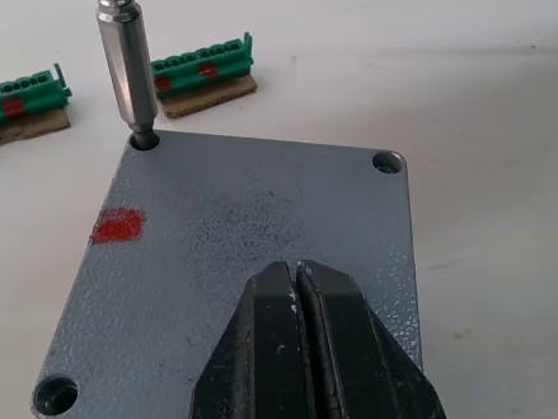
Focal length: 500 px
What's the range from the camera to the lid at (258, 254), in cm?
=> 10.6 cm, roughly.
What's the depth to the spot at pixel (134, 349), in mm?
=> About 91 mm.
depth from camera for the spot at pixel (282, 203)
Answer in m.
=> Estimated at 0.115 m.
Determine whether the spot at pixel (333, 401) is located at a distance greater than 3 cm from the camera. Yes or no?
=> Yes.
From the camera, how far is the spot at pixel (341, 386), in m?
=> 0.061 m from the camera.
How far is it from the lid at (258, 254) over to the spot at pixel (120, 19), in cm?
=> Somewhere around 5.5 cm.
